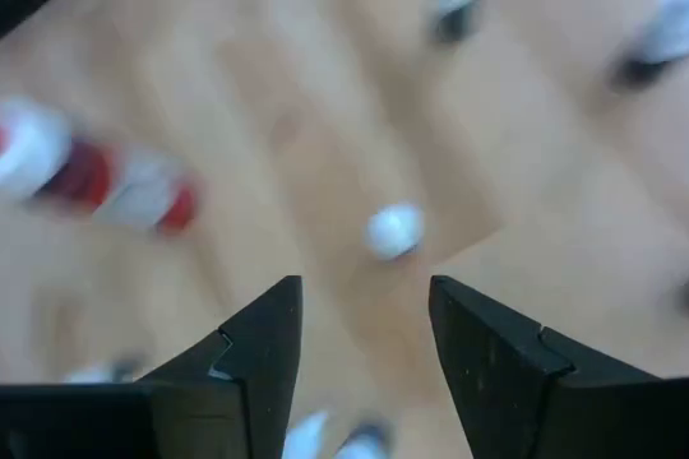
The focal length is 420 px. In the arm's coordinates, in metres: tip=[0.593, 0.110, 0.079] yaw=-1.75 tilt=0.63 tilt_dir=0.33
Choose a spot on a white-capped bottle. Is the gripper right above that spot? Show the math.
White-capped bottle: pixel (394, 230)
Where the gripper would land: (419, 302)
Gap right in the picture ≈ -0.004 m
Gap up in the picture ≈ 0.027 m
Picture right, in the arm's axes = (cos(yaw), sin(yaw)) = (cos(-1.75), sin(-1.75)) = (-0.178, -0.984)
Picture up, in the arm's axes = (-sin(yaw), cos(yaw)) = (0.984, -0.178)
Move = gap right * picture right + gap up * picture up = -0.004 * (-0.178, -0.984) + 0.027 * (0.984, -0.178) = (0.027, -0.001) m
Goal = tip + move = (0.593, 0.110) + (0.027, -0.001) = (0.620, 0.109) m
Distance to move = sqrt(0.027^2 + (-0.001)^2) = 0.027 m
Lined up (within 0.02 m)? 0.027 >= 0.02, so no
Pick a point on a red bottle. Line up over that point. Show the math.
Red bottle: pixel (81, 172)
Where the gripper would land: (419, 302)
Gap right in the picture ≈ -0.109 m
Gap up in the picture ≈ 0.045 m
Picture right, in the arm's axes = (cos(yaw), sin(yaw)) = (cos(-1.75), sin(-1.75)) = (-0.178, -0.984)
Picture up, in the arm's axes = (-sin(yaw), cos(yaw)) = (0.984, -0.178)
Move = gap right * picture right + gap up * picture up = -0.109 * (-0.178, -0.984) + 0.045 * (0.984, -0.178) = (0.064, 0.099) m
Goal = tip + move = (0.593, 0.110) + (0.064, 0.099) = (0.657, 0.209) m
Distance to move = sqrt(0.064^2 + 0.099^2) = 0.118 m
Lined up before the move (within 0.02 m)? 0.118 >= 0.02, so no
